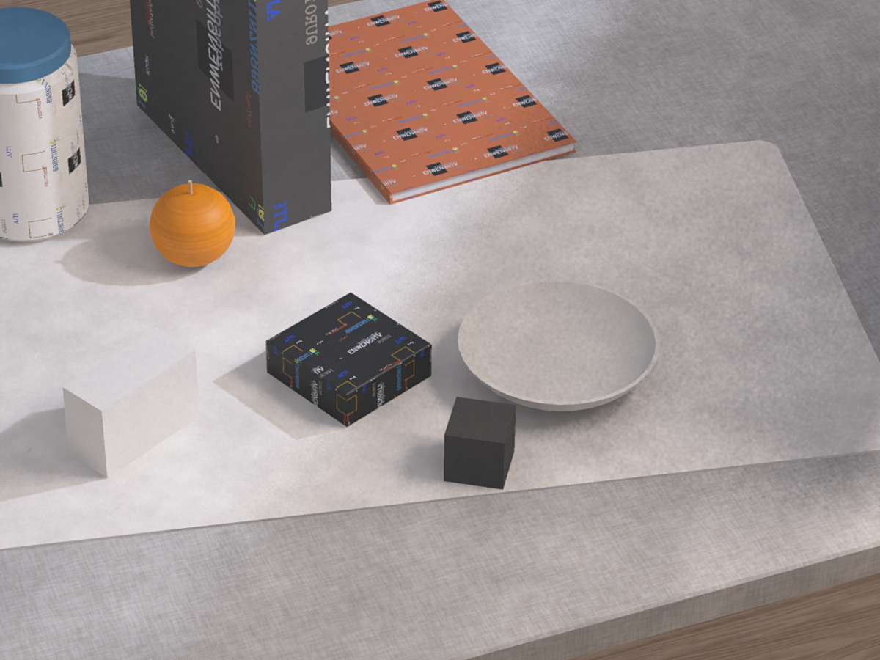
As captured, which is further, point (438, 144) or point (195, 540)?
point (438, 144)

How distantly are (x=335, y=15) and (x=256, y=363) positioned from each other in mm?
446

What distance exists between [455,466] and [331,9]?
1.907ft

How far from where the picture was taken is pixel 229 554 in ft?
5.918

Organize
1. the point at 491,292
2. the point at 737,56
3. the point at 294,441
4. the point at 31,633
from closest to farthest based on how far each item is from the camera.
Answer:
the point at 31,633, the point at 294,441, the point at 491,292, the point at 737,56

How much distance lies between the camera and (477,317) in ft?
6.406

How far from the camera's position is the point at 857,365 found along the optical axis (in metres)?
1.953

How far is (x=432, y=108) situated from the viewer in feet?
7.137

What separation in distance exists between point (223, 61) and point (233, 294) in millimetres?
164

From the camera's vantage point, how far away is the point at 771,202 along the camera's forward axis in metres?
2.101

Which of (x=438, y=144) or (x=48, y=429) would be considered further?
(x=438, y=144)

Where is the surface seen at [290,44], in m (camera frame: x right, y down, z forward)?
(-0.103, -0.196, 1.980)

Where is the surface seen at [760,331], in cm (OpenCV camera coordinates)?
(22.0, 0.1, 198.1)

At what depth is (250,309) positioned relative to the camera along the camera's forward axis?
1997 millimetres

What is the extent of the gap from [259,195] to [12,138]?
0.179 meters

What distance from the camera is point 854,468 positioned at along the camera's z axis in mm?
1872

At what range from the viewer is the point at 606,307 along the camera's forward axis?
1.969 metres

